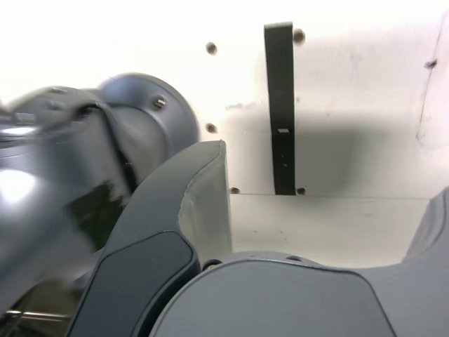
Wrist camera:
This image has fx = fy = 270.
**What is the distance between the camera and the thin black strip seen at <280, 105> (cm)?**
Roughly 22.1 cm from the viewpoint.

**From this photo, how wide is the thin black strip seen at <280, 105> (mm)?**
About 20 mm across.

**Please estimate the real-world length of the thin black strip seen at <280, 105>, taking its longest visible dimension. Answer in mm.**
Around 149 mm long.

